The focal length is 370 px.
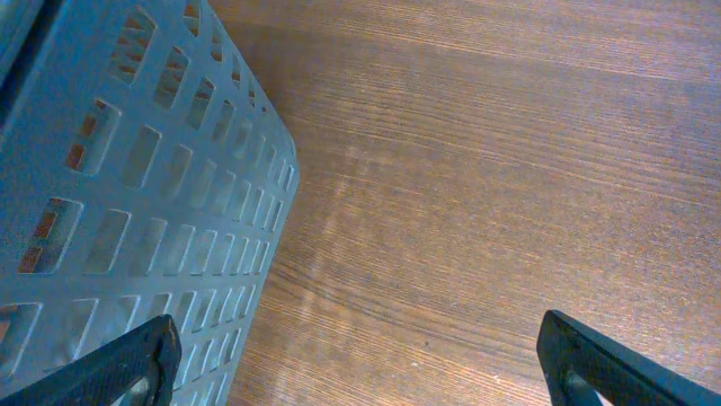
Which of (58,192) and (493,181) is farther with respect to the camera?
(493,181)

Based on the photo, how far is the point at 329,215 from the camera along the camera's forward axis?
355 millimetres

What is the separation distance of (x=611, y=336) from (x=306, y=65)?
14.90 inches

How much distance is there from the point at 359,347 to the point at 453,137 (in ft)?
0.691

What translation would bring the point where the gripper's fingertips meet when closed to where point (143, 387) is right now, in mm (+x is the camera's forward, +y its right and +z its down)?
(-13, -49, 8)

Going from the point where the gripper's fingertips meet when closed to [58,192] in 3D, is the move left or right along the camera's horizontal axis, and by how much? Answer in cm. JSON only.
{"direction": "left", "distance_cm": 9.9}

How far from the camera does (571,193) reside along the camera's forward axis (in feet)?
1.024

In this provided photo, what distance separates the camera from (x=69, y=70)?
107 millimetres

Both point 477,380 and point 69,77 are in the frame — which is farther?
point 477,380

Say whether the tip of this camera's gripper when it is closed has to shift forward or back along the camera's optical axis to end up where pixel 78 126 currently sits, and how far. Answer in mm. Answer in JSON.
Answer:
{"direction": "forward", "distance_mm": 22}

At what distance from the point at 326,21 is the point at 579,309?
14.88 inches

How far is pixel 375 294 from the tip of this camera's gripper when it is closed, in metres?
0.239

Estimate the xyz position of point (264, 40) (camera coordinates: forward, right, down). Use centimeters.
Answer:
(42.0, -11.4, -18.9)

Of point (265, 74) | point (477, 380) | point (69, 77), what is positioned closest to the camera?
point (69, 77)

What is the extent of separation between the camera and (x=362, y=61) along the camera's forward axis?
1.267ft

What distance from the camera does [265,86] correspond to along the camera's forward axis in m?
0.405

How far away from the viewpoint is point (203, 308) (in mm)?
229

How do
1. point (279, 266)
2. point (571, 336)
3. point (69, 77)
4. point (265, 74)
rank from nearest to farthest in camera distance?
point (571, 336) → point (69, 77) → point (279, 266) → point (265, 74)

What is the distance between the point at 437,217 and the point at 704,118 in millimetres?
235

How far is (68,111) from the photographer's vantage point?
0.366ft

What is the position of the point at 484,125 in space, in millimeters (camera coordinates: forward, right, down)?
(342, 115, -73)

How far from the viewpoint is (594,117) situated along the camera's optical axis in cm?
32.2

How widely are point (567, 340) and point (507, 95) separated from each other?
0.307 metres

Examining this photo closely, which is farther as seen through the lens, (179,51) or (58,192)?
(179,51)

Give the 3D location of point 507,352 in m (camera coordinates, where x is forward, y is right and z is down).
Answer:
(0.296, 0.118, 0.121)

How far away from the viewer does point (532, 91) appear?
340 millimetres

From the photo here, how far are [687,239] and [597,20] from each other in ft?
0.692
